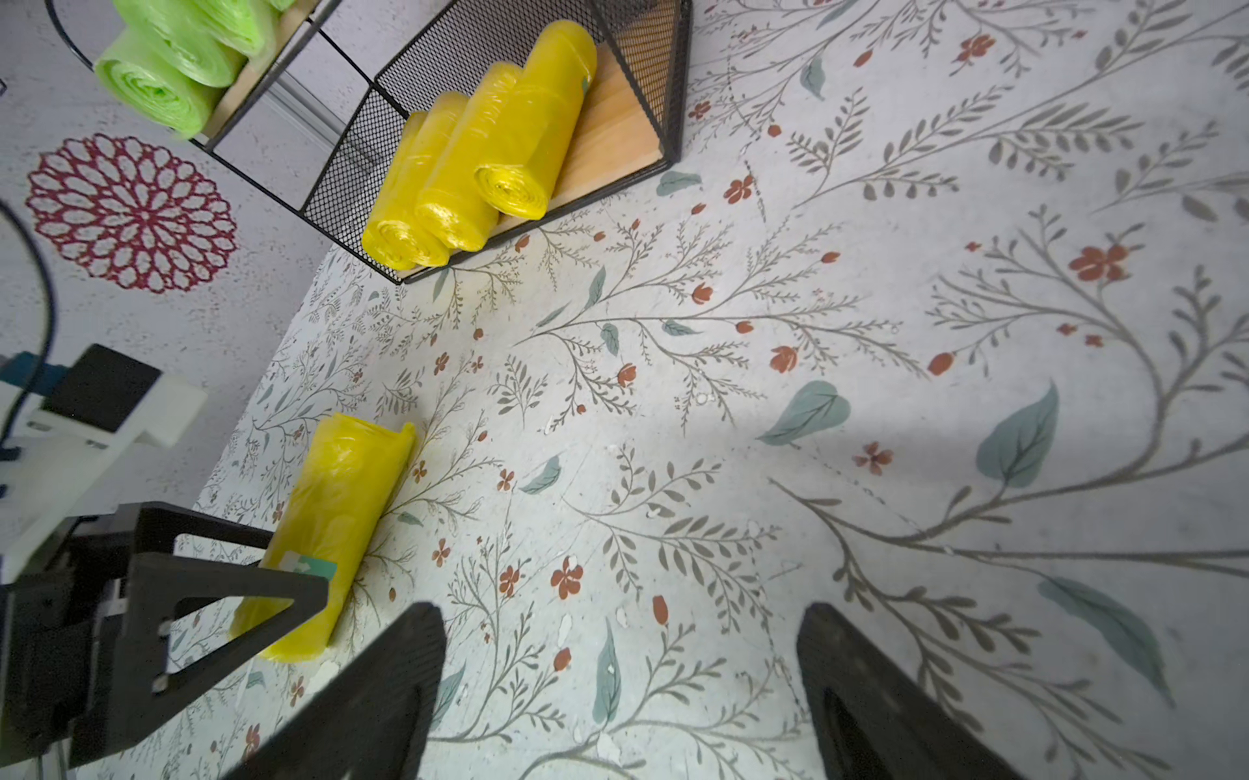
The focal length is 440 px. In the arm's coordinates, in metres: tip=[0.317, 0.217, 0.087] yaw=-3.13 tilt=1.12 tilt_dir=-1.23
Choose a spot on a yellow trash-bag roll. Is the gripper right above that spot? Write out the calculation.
Yellow trash-bag roll: at (358, 453)
Spot straight below the gripper: (743, 646)
Error right in the image ~ -0.222 m
Error up in the image ~ 0.101 m
Image right, in the arm's axes = (cos(yaw), sin(yaw)) = (cos(-3.13), sin(-3.13)) = (-1.000, -0.012)
Image up, in the arm's axes = (-sin(yaw), cos(yaw)) = (0.012, -1.000)
Move = error right * image right + error up * image up = -0.222 * (-1.000, -0.012) + 0.101 * (0.012, -1.000) = (0.223, -0.098) m
Target = tip + move = (0.317, 0.217) + (0.223, -0.098) = (0.540, 0.119) m
Length of the move = sqrt(0.223**2 + (-0.098)**2) = 0.244 m
Lined up (within 0.02 m)? 0.244 >= 0.02, so no
